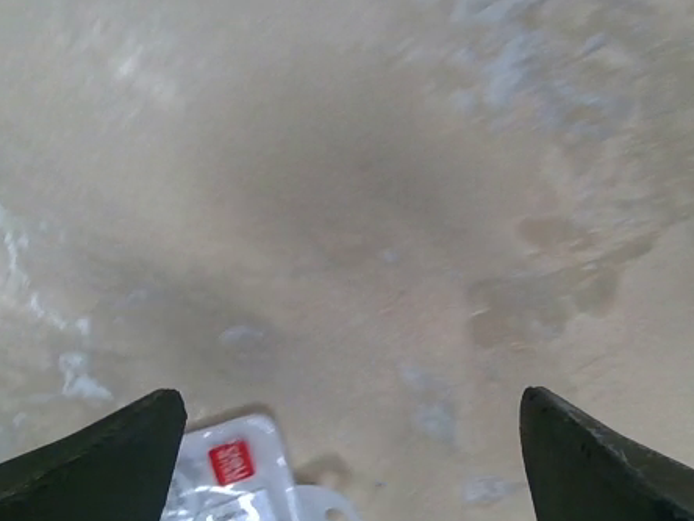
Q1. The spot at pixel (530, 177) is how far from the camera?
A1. Approximately 19.6 centimeters.

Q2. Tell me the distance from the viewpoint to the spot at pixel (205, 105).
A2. Approximately 17.5 centimeters.

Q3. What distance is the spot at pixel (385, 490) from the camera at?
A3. Approximately 20.9 centimeters.

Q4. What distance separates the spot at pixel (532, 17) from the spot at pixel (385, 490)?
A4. Approximately 16.2 centimeters.

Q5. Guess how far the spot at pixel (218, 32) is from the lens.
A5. Approximately 17.3 centimeters.

